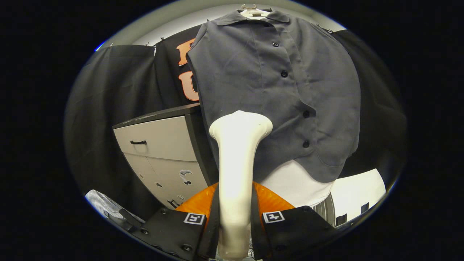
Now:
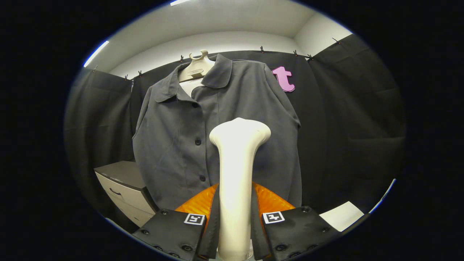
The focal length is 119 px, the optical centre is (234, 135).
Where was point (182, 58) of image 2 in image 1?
[210, 21]
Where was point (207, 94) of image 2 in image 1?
[274, 23]
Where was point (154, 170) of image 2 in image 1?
[217, 75]
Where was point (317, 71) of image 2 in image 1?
[341, 43]
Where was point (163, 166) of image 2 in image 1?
[231, 69]
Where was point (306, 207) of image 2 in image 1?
on the gripper
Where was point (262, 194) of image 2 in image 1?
on the gripper
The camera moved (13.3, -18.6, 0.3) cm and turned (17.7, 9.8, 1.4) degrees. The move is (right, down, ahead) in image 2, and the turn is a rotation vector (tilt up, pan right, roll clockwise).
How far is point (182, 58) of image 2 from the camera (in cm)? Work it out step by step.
Match in image 1: (210, 21)
Lens distortion: too large to triangulate
Estimated depth ≈ 90.2 cm
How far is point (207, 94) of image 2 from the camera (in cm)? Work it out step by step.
Match in image 1: (274, 23)
Lens distortion: too large to triangulate
Estimated depth ≈ 26.5 cm
